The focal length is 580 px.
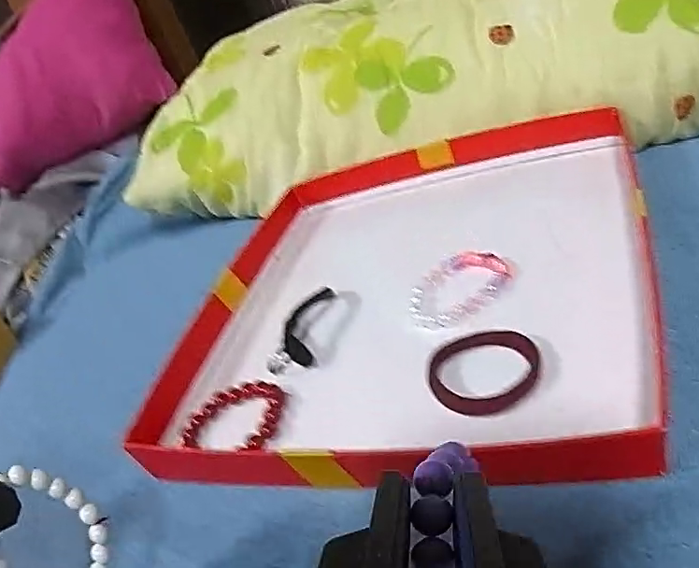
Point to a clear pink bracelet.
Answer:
(463,287)

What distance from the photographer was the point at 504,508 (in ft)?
0.646

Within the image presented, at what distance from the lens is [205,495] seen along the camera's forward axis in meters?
0.273

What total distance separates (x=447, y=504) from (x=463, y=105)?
353mm

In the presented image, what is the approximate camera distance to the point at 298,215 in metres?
0.476

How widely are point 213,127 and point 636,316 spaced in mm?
421

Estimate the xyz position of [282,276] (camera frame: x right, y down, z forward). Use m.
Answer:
(-0.048, -0.005, 0.414)

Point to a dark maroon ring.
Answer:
[487,376]

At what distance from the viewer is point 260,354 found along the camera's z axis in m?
0.346

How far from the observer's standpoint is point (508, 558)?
8.7 centimetres

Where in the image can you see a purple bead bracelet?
(438, 548)

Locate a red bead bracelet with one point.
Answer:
[237, 418]

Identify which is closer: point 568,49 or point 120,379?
point 568,49

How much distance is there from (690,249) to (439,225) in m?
0.161

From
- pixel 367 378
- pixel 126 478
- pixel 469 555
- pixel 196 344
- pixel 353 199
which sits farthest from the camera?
pixel 353 199

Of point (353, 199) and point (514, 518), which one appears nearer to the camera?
point (514, 518)

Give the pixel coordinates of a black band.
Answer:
[297, 347]

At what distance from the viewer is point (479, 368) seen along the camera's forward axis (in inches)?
10.02

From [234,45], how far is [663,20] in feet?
1.535

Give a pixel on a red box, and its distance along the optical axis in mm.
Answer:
(508, 461), 192 mm

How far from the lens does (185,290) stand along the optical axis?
1.600ft

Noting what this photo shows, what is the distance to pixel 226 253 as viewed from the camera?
1.672ft

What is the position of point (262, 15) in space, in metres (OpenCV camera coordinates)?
(-0.192, -0.554, 1.088)
